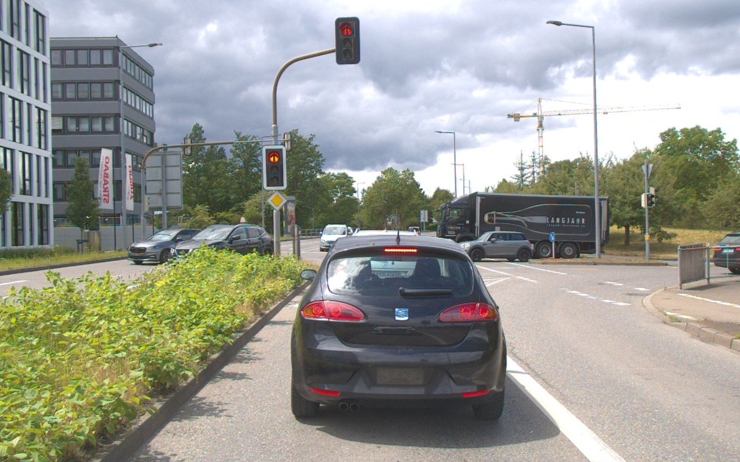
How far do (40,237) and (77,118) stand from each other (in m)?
24.1

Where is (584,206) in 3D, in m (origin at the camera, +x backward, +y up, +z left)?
(-38.33, 1.29, -11.94)

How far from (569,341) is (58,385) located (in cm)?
671

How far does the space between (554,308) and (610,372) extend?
6255mm

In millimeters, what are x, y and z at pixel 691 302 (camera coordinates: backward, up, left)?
(-14314, -1417, -6711)

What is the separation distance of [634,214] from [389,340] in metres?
42.9

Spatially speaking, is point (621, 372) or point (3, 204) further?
point (3, 204)

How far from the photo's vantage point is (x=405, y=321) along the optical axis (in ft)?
16.5

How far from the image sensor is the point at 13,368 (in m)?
5.30

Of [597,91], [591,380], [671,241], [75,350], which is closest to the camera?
[75,350]

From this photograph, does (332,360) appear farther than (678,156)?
No

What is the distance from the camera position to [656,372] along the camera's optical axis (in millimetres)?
7531

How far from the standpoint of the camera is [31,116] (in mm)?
51598

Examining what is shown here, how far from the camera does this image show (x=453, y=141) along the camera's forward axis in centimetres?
6657

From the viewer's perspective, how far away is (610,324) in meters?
11.2

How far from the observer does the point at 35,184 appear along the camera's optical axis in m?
51.7

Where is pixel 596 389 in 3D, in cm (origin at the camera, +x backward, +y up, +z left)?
(-683, -150, -225)

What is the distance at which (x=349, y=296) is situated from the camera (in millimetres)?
5213

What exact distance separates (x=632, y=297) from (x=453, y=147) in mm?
51801

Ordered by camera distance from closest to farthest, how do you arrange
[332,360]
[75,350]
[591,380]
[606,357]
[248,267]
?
[332,360]
[75,350]
[591,380]
[606,357]
[248,267]

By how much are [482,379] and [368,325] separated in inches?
36.9

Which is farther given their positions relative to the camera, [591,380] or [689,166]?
[689,166]

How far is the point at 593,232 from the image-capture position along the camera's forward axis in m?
38.3
